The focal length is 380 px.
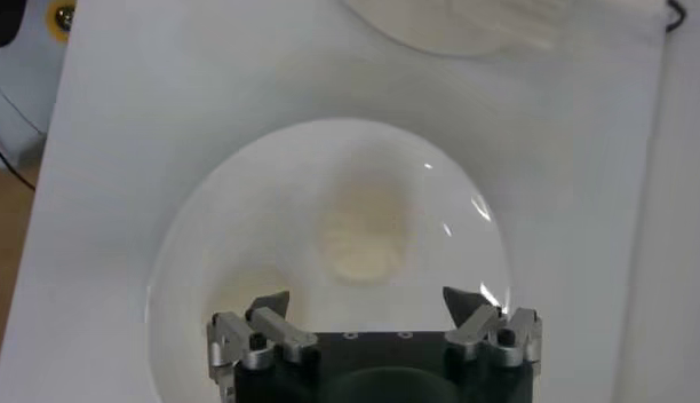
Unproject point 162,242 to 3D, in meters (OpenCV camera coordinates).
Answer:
(-0.144, 0.031, 0.290)

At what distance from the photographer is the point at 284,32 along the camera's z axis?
0.319 m

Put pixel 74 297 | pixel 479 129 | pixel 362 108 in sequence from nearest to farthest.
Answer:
pixel 74 297 → pixel 362 108 → pixel 479 129

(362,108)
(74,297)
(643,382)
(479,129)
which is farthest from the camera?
(643,382)

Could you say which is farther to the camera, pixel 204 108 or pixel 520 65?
pixel 520 65

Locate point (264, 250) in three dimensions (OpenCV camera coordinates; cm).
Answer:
(-7.0, 4.0, 30.7)

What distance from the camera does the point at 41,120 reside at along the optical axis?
2.330 ft

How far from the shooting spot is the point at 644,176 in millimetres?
441

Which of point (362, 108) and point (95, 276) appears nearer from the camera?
point (95, 276)

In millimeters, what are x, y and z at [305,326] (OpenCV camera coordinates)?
(-37, 107, 319)

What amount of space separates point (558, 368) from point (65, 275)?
479 mm

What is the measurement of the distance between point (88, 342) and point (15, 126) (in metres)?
0.652

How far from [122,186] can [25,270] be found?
86 mm

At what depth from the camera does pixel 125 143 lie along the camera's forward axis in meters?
0.283

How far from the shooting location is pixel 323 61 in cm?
32.9

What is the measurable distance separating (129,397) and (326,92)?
11.37 inches

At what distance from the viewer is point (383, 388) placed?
0.418 ft

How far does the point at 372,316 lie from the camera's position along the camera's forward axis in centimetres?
33.7

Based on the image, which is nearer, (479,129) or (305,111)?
(305,111)

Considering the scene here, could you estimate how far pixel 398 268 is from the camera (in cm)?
34.4

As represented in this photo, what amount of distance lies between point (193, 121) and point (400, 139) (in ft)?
0.551

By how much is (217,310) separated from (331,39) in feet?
0.806

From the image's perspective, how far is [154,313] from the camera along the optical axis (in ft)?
0.883
